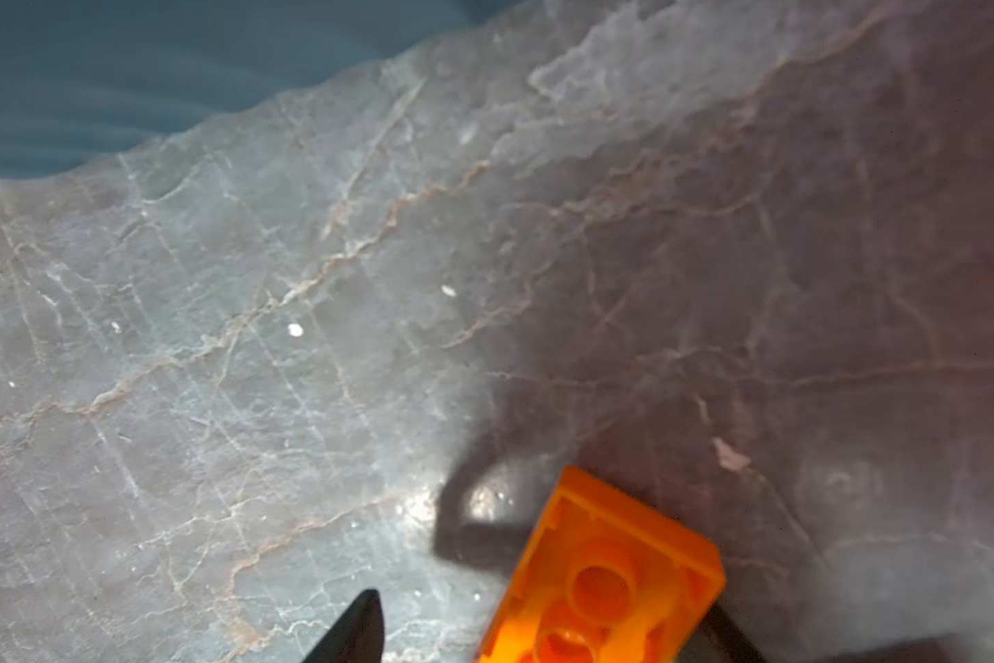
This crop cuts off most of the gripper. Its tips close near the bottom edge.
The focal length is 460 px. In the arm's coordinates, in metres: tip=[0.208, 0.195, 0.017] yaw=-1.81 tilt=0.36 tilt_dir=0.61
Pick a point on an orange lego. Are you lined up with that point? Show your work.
Orange lego: at (616, 583)
Spot straight below the gripper: (526, 623)
Error right in the image ≈ 0.018 m
Error up in the image ≈ 0.016 m
Image right, in the arm's axes = (cos(yaw), sin(yaw)) = (cos(-1.81), sin(-1.81)) = (-0.237, -0.972)
Image up, in the arm's axes = (-sin(yaw), cos(yaw)) = (0.972, -0.237)
Move = error right × image right + error up × image up = 0.018 × (-0.237, -0.972) + 0.016 × (0.972, -0.237) = (0.011, -0.021) m
New position = tip + move = (0.208, 0.195) + (0.011, -0.021) = (0.219, 0.174) m
Length of the move = √(0.011² + (-0.021)²) = 0.024 m
Lined up (within 0.02 m)? 0.024 ≥ 0.02, so no
